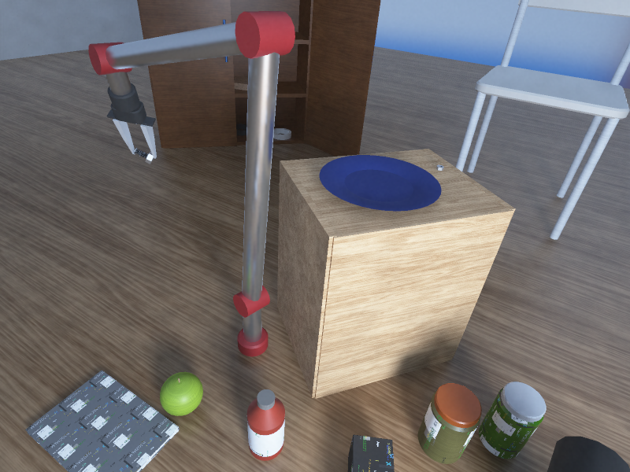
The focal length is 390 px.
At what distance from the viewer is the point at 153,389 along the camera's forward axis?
31.89 inches

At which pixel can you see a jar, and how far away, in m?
(449, 422), 0.662 m

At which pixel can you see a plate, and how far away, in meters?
[380,182], 0.735 meters

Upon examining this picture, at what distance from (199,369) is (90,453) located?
0.238 meters

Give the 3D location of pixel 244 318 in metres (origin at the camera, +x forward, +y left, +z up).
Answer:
(0.849, 0.153, -0.180)

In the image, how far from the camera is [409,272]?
2.260 ft

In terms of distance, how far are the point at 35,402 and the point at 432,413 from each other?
0.761 metres

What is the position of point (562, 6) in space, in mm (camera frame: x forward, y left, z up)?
(1386, -875, 811)

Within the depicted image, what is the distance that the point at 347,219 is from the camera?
0.630m

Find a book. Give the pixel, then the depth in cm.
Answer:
(102, 429), 72.6 cm

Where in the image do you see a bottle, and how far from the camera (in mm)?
[265,425], 652 mm

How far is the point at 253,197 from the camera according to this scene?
2.128ft

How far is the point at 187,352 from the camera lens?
2.927 feet

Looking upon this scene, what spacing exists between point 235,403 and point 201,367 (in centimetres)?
11.8

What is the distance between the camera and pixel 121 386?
79.9 cm

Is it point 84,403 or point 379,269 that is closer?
point 379,269

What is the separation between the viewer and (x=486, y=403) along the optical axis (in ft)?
2.744

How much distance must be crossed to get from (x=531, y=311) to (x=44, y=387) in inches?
46.66

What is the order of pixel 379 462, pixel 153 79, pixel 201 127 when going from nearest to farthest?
pixel 379 462, pixel 153 79, pixel 201 127

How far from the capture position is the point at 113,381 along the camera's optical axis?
80.6cm

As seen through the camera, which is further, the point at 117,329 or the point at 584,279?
the point at 584,279
